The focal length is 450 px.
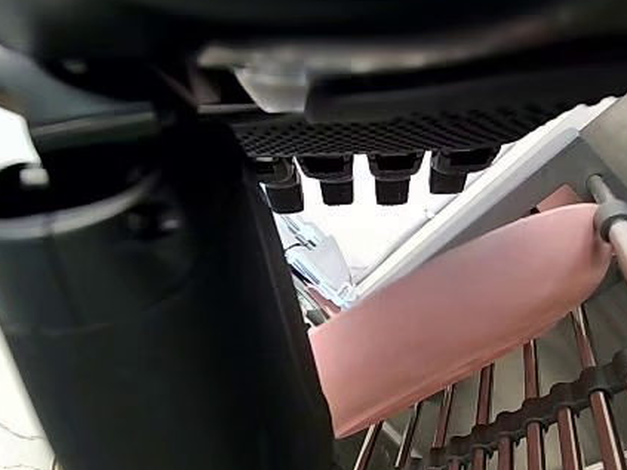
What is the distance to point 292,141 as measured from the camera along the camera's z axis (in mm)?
80

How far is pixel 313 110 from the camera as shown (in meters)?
0.063

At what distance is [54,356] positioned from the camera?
0.174 ft

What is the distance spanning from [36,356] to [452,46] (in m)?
0.059

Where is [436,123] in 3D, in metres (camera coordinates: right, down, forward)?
(0.019, -0.017, 0.070)

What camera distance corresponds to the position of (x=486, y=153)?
96 millimetres

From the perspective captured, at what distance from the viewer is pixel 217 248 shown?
5.6 cm

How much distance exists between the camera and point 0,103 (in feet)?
0.185

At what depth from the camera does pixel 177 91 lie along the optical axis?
0.059 meters

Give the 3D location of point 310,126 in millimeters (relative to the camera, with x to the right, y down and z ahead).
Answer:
(0, -17, 74)

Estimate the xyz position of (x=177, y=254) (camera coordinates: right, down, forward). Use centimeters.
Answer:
(-1.5, 0.2, 5.3)

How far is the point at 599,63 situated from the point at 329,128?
38mm

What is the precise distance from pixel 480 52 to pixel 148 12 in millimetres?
36

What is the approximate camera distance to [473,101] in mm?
60

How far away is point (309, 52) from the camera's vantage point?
2.13 inches

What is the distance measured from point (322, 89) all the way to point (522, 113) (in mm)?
29
